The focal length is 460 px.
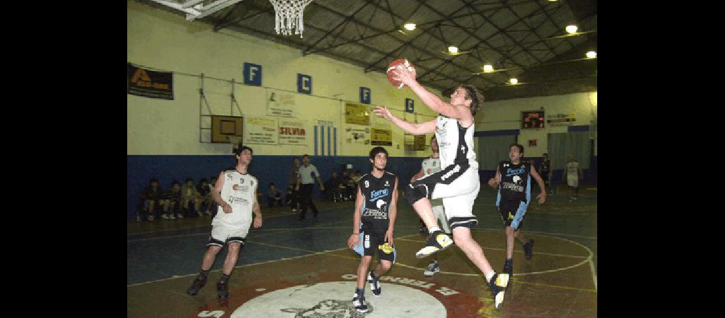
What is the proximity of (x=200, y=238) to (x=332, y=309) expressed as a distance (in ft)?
22.7

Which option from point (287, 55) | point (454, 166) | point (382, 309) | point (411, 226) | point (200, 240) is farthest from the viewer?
point (287, 55)

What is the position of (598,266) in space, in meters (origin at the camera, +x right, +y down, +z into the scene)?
(1.16, 0.53, 2.27)

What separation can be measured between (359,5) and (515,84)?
1676 centimetres

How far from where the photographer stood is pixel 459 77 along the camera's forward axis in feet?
103

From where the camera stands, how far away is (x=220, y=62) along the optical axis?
60.4 ft

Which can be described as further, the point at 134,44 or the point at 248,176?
the point at 134,44

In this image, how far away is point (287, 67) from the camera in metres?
21.2

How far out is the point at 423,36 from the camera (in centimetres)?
2398

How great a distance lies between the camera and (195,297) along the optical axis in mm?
5949

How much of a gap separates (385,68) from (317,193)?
8.61 meters

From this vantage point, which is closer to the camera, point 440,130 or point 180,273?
point 440,130

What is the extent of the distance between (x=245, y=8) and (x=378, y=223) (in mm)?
14582

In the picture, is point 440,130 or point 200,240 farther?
point 200,240

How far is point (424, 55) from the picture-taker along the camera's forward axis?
2648 cm

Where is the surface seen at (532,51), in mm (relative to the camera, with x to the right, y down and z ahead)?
(10630, -6736, 28844)

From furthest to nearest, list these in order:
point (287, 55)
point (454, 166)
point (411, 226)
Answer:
point (287, 55)
point (411, 226)
point (454, 166)

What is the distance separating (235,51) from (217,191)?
1410 cm

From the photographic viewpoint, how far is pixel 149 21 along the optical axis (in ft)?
51.9

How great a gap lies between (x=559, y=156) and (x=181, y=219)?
25299 millimetres

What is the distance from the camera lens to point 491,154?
34.7m

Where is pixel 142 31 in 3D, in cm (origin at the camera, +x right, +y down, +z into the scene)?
(-744, -430, 1558)

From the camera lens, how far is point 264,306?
5.43 meters
